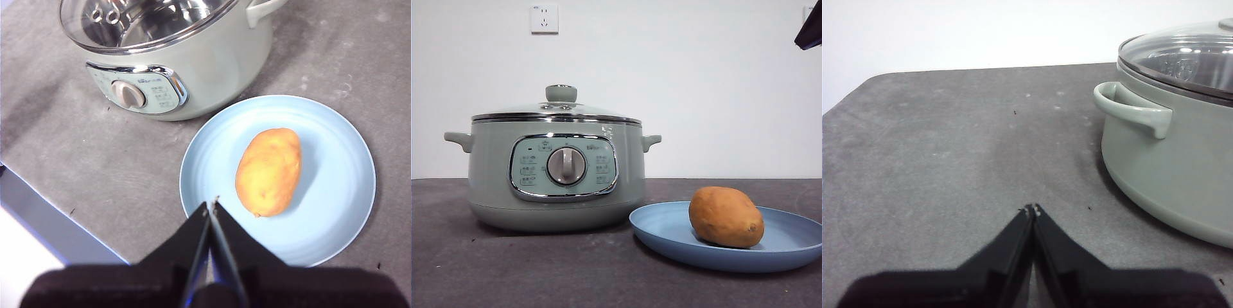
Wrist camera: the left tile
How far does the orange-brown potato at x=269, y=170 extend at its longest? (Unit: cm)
9cm
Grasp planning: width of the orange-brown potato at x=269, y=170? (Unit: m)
0.06m
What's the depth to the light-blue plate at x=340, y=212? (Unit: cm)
29cm
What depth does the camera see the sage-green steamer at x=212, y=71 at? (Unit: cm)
31cm
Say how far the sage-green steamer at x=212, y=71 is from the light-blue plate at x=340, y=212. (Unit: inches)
8in
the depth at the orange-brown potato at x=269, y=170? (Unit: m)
0.27m
